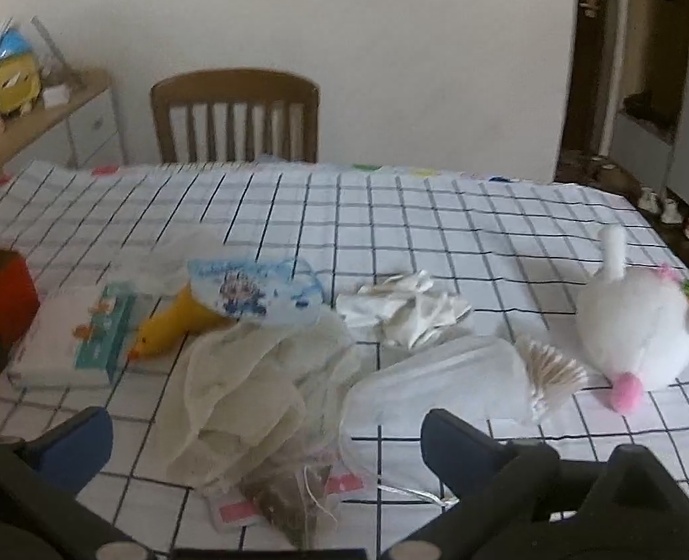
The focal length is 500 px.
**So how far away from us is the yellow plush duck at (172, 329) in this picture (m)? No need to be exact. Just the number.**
0.36

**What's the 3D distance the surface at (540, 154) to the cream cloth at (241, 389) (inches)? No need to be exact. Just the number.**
53

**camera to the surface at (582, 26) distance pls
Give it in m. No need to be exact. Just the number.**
2.49

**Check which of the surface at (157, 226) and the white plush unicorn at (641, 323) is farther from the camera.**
surface at (157, 226)

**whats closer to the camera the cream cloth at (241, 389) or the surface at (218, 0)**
cream cloth at (241, 389)

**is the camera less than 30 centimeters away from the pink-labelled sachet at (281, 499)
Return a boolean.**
True

